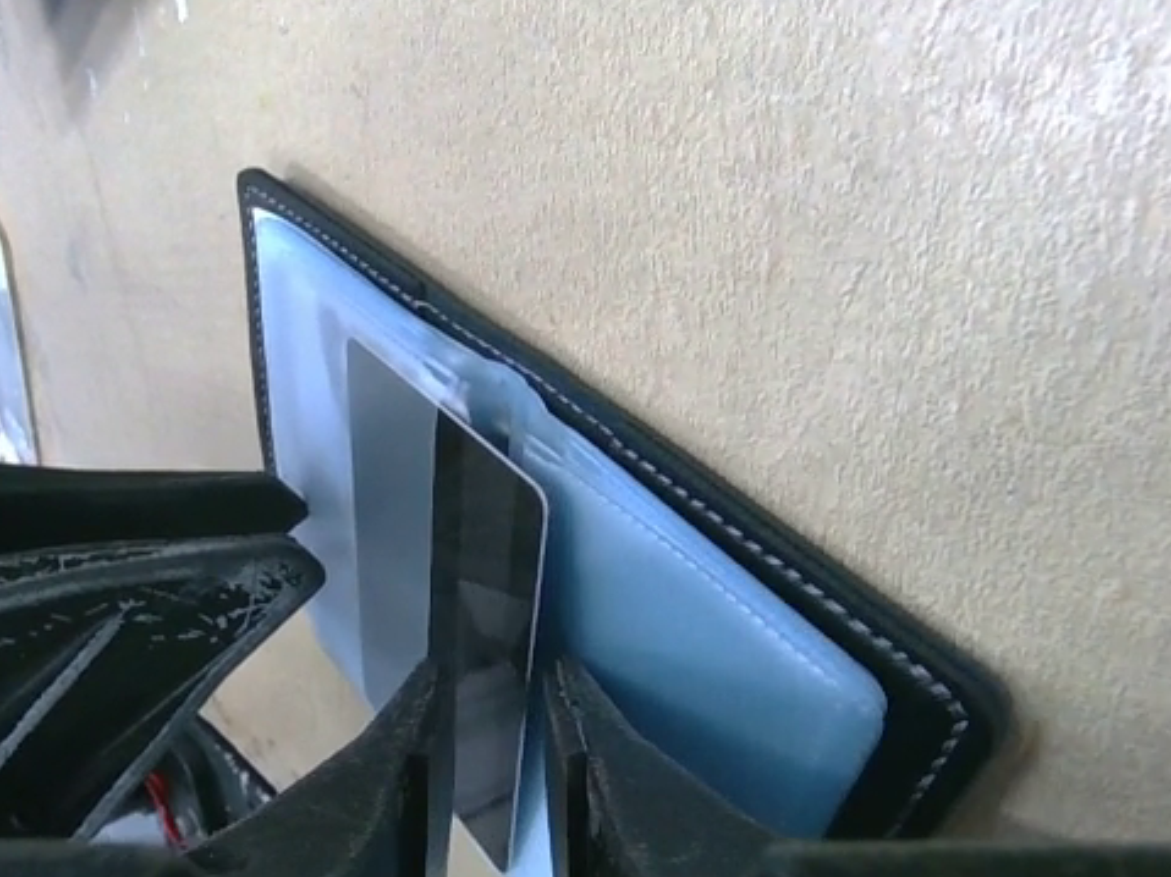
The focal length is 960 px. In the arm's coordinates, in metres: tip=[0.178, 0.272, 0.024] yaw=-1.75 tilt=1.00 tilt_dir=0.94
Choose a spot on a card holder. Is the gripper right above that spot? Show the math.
Card holder: at (829, 636)
Spot straight below the gripper: (520, 670)
Error right in the image ≈ 0.049 m
Error up in the image ≈ 0.029 m
Image right, in the arm's axes = (cos(yaw), sin(yaw)) = (cos(-1.75), sin(-1.75)) = (-0.178, -0.984)
Image up, in the arm's axes = (-sin(yaw), cos(yaw)) = (0.984, -0.178)
Move = error right · image right + error up · image up = 0.049 · (-0.178, -0.984) + 0.029 · (0.984, -0.178) = (0.020, -0.053) m
Target = tip + move = (0.178, 0.272) + (0.020, -0.053) = (0.198, 0.219) m
Distance to move = √(0.020² + (-0.053)²) = 0.057 m
Lined up (within 0.02 m)? 0.057 ≥ 0.02, so no
